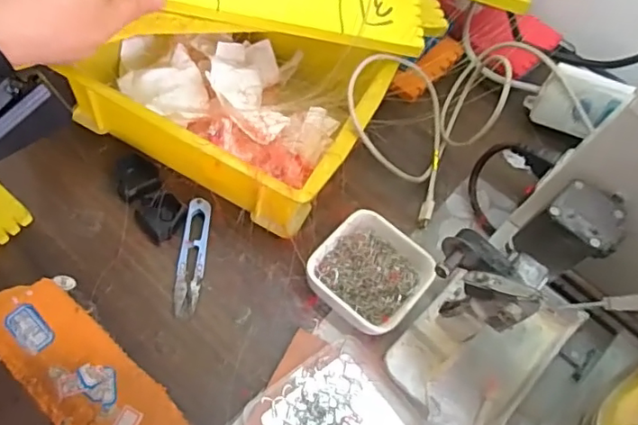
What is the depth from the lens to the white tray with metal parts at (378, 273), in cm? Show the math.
Edges: (327, 237), (410, 310)
True size across the line of sight ~ 8.8 cm
Size in pixels = sqrt((410 - 327)**2 + (310 - 237)**2) = 111 px
Focal length ~ 550 px
Depth = focal length * true size / size in pixels = 550 * 8.8 / 111 = 43.6 cm
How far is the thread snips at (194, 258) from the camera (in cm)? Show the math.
Edges: (199, 197), (184, 316)
True size across the line of sight ~ 9.8 cm
Size in pixels = sqrt((199 - 184)**2 + (316 - 197)**2) = 120 px
Depth = focal length * true size / size in pixels = 550 * 9.8 / 120 = 44.9 cm
